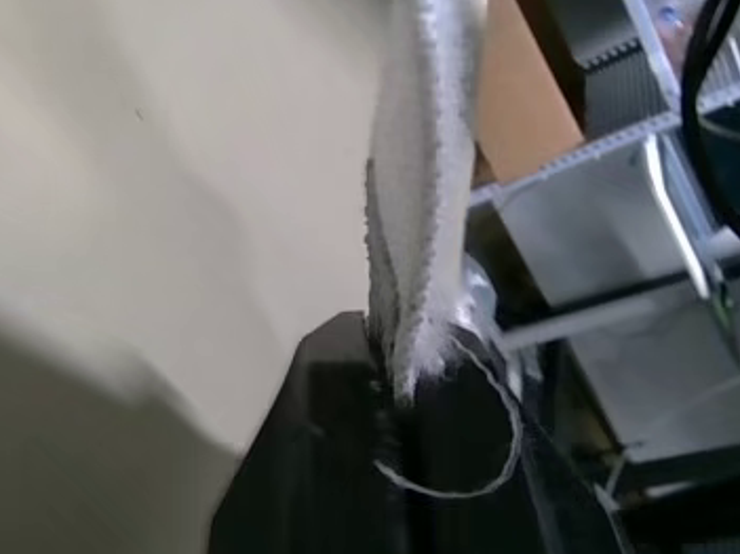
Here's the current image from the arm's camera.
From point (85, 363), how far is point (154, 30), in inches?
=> 2.3 inches
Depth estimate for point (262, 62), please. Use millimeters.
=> 154 millimeters
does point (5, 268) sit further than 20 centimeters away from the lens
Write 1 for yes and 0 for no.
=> 0
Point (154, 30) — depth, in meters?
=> 0.128 meters
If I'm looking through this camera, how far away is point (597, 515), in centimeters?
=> 6.7 centimeters
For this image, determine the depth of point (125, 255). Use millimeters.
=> 108 millimeters
